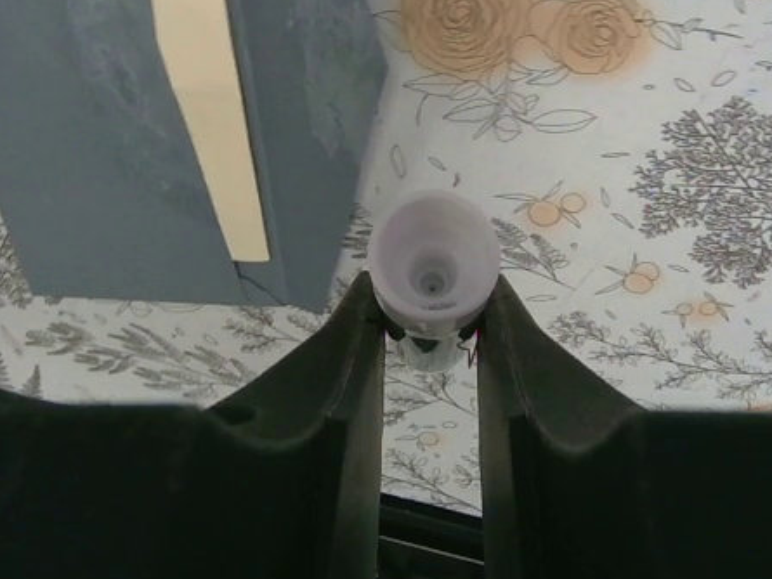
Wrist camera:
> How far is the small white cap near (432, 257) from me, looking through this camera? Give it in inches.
4.0 in
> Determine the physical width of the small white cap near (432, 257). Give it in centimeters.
2.1 cm
